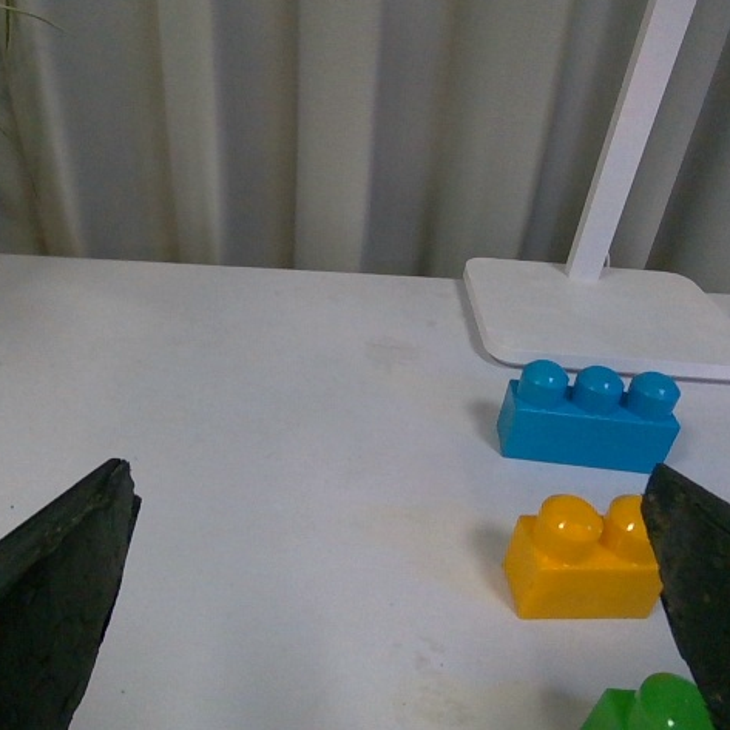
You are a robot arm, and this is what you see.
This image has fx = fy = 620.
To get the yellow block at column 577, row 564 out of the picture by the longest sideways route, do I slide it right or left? left
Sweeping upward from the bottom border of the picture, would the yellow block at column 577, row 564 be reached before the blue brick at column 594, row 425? yes
